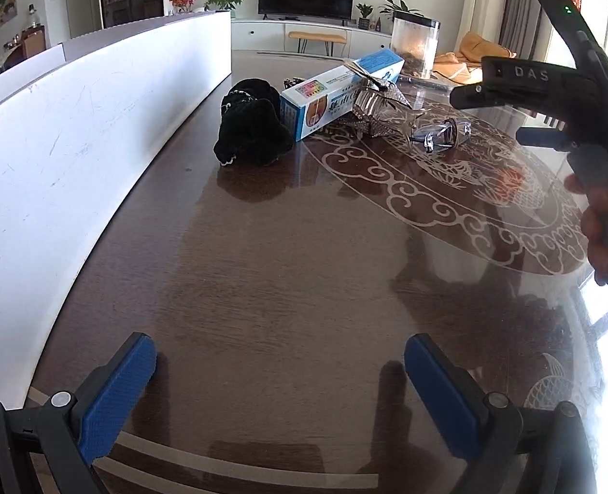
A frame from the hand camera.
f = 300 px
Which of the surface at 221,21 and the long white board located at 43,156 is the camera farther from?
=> The surface at 221,21.
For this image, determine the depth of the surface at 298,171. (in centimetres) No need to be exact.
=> 21cm.
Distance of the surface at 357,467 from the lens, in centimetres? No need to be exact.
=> 9cm.
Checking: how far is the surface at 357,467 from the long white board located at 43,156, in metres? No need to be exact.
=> 0.18m.
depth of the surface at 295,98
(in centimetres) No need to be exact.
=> 20cm.
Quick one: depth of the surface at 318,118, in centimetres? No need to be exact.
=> 23cm.
